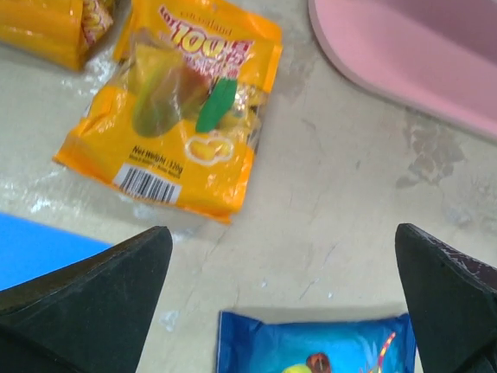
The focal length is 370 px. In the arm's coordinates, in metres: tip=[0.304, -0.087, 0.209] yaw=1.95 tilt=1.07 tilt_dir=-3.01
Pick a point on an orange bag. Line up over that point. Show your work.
Orange bag: at (163, 138)
Spot straight below the gripper: (198, 234)
Gap right in the image ≈ -0.039 m
Gap up in the image ≈ 0.064 m
Image right, in the arm's axes = (cos(yaw), sin(yaw)) = (cos(1.95), sin(1.95)) = (-0.370, 0.929)
Image up, in the arm's axes = (-sin(yaw), cos(yaw)) = (-0.929, -0.370)
Move = gap right × image right + gap up × image up = -0.039 × (-0.370, 0.929) + 0.064 × (-0.929, -0.370) = (-0.045, -0.060) m
Target = tip + move = (0.304, -0.087) + (-0.045, -0.060) = (0.259, -0.147) m
Distance to move = √((-0.045)² + (-0.060)²) = 0.075 m
Lined up before moving (within 0.02 m)? 0.075 ≥ 0.02, so no
